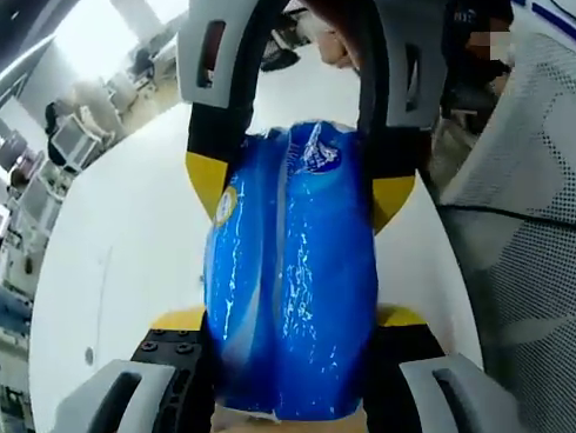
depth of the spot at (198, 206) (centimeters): 37.8
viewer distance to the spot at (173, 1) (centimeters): 280.4
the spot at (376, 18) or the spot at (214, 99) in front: spot at (376, 18)
